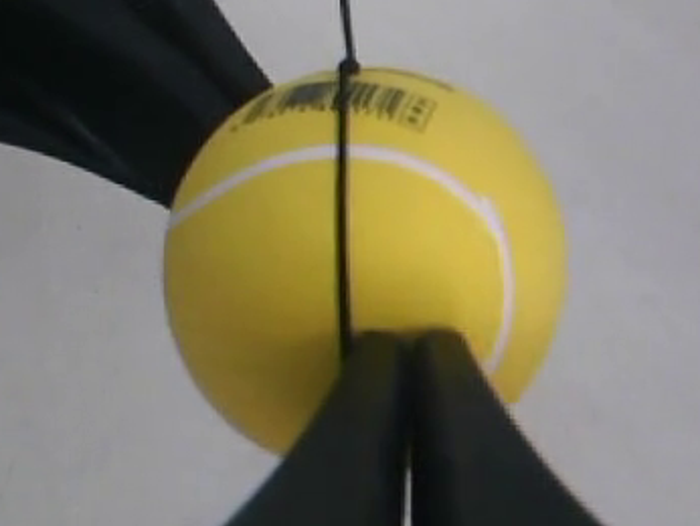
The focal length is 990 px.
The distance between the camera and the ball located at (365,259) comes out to 11.5 centimeters.
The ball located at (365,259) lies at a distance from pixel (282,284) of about 1.0 centimeters.
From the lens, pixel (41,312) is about 41.1 centimeters away.
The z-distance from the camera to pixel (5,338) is 40.0 centimeters.
